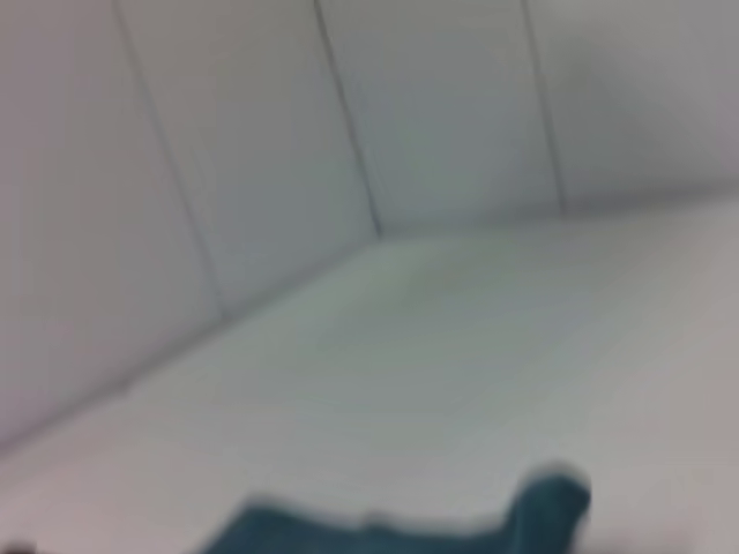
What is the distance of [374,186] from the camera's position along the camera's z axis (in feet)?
4.41

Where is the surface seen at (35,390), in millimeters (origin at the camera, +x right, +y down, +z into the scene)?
(-430, 141, 891)

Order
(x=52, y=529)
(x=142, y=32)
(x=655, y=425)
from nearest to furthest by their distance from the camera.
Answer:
(x=655, y=425) < (x=52, y=529) < (x=142, y=32)

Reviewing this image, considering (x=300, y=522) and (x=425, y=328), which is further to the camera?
(x=425, y=328)

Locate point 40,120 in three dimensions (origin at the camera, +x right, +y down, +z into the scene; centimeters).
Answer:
(-42.9, -20.4, 90.5)

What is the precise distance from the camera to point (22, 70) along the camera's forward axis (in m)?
0.89

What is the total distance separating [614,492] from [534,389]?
159mm

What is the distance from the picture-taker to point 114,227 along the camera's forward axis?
3.193 feet

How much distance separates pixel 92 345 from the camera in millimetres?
946

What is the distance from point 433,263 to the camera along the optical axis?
3.463ft

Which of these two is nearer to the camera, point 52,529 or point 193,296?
point 52,529

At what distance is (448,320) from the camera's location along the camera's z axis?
79.9 centimetres

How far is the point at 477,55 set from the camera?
111.1 cm

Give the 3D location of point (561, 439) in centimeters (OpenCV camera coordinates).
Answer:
(13.0, 11.2, 49.2)

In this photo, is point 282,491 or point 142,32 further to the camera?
point 142,32

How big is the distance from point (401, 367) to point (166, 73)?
24.17 inches

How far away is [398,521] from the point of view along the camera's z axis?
0.46 metres

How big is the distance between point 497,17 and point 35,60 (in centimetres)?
65.1

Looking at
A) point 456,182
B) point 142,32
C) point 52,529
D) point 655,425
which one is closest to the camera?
point 655,425

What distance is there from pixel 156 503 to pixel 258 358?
308 mm

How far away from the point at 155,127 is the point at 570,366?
0.71 m

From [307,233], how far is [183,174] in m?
0.26

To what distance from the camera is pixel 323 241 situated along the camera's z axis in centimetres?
126.2
